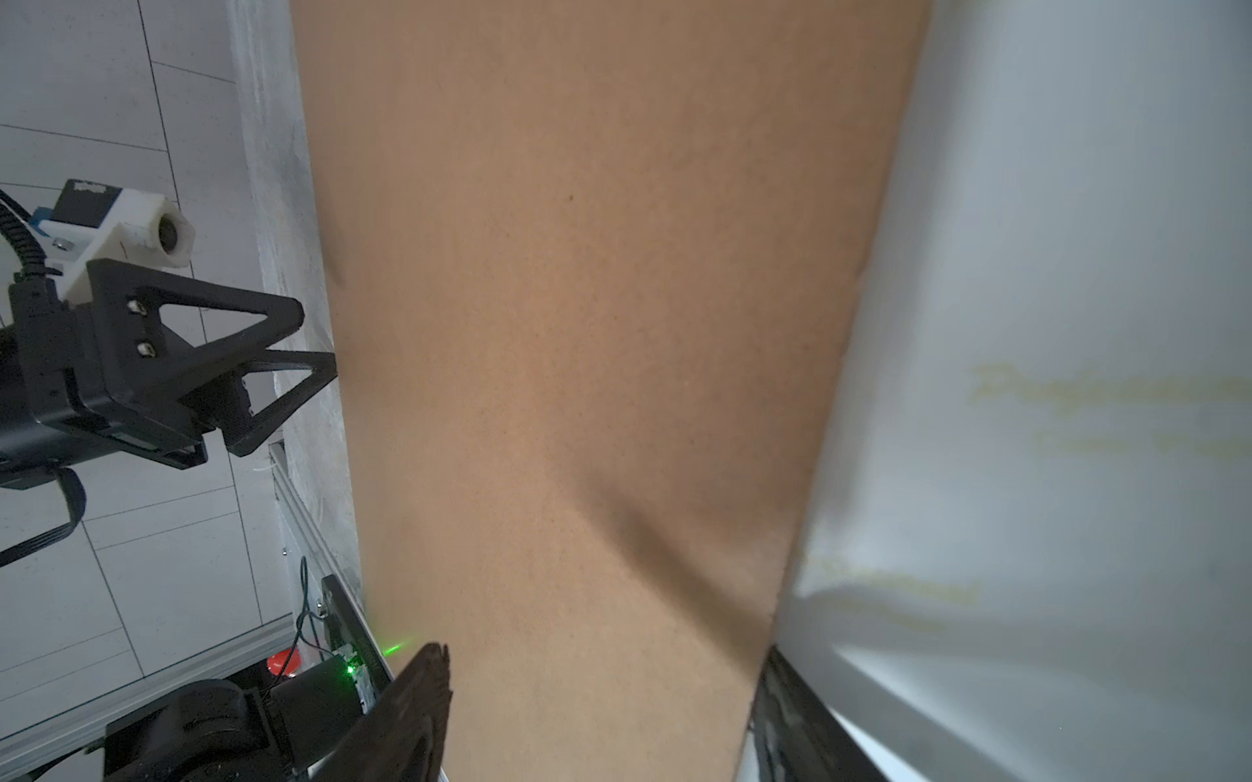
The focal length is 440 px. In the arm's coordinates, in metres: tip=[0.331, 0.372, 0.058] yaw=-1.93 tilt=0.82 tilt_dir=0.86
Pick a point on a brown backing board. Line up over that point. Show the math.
Brown backing board: at (576, 304)
Where the gripper would land: (674, 611)
Error right in the picture ≈ -0.024 m
Error up in the picture ≈ 0.072 m
Picture right, in the arm's axes = (cos(yaw), sin(yaw)) = (cos(-1.93), sin(-1.93)) = (-0.352, -0.936)
Picture up, in the arm's axes = (-sin(yaw), cos(yaw)) = (0.936, -0.352)
Move = error right · picture right + error up · picture up = -0.024 · (-0.352, -0.936) + 0.072 · (0.936, -0.352) = (0.076, -0.003) m
Goal = tip + move = (0.331, 0.372) + (0.076, -0.003) = (0.407, 0.369) m
Length of the move = √(0.076² + (-0.003)²) = 0.076 m
Lined up before the move (within 0.02 m)? 0.076 ≥ 0.02, so no
